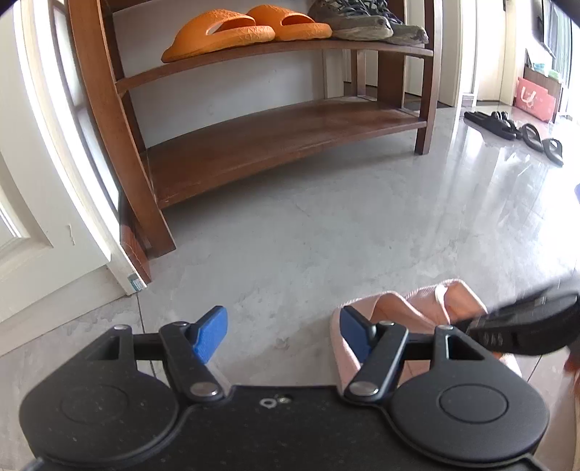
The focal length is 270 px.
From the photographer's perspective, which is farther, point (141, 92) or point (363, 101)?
point (363, 101)

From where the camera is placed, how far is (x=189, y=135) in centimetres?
57.2

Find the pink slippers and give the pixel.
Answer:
(409,315)

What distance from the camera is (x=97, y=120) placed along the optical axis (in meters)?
0.245

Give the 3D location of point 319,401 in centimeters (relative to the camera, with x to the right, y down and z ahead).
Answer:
(0.8, 3.7, 5.7)

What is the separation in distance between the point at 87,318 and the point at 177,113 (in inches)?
19.27

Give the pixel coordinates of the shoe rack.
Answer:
[283,141]

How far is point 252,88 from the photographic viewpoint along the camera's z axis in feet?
1.983

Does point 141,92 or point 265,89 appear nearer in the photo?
point 141,92

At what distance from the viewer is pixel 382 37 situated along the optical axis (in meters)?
0.313

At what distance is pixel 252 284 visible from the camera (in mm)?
360

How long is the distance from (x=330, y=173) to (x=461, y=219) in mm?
288

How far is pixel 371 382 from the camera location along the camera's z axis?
0.061 meters

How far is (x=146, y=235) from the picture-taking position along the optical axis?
1.257 ft

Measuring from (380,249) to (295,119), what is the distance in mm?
363

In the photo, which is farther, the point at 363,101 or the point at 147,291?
the point at 363,101

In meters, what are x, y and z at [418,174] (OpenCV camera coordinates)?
(0.292, -0.160, 0.538)

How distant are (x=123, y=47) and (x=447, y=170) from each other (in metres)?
0.803

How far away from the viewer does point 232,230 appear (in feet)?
1.463
